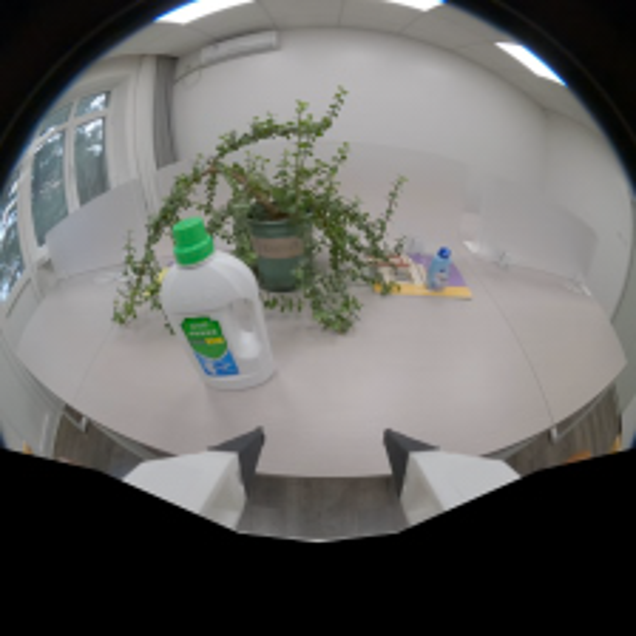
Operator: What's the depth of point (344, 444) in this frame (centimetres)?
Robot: Close to 29.9 centimeters.
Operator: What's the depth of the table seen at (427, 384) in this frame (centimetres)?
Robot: Close to 36.3 centimeters.
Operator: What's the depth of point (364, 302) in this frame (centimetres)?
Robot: Close to 51.5 centimeters.
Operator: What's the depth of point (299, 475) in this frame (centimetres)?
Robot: Close to 26.8 centimeters.
